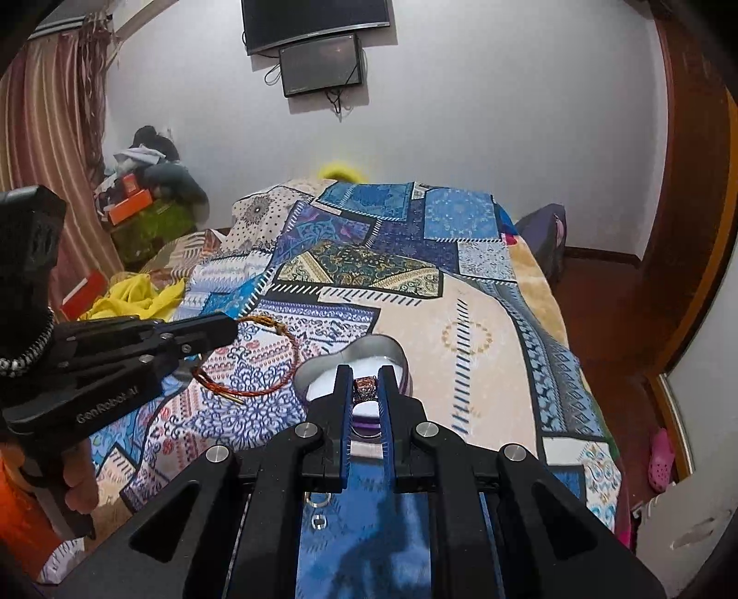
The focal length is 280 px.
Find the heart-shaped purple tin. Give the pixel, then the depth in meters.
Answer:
[397,350], 0.250 meters

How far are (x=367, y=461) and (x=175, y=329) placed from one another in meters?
0.160

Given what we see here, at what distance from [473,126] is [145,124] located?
2.068 meters

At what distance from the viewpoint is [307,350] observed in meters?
0.315

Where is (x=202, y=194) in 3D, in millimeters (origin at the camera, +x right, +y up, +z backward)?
(-1017, 715, -1543)

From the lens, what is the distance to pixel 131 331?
0.129 m

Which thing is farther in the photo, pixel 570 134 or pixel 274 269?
pixel 570 134

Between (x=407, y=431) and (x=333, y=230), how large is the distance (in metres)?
0.607

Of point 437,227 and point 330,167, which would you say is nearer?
point 437,227

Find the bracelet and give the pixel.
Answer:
[277,353]

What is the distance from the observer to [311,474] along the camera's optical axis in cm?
6.5

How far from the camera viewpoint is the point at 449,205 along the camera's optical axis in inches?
27.83

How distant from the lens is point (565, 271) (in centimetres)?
135.1

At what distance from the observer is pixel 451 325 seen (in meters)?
0.302

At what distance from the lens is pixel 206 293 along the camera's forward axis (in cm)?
59.0

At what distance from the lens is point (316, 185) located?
80.8 cm

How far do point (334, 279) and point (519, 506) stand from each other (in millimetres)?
368

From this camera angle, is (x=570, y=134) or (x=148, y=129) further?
(x=148, y=129)

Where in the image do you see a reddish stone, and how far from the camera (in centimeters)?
(366, 387), 13.2 centimeters

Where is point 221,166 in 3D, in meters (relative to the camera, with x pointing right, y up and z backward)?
(-0.840, 0.845, -1.437)
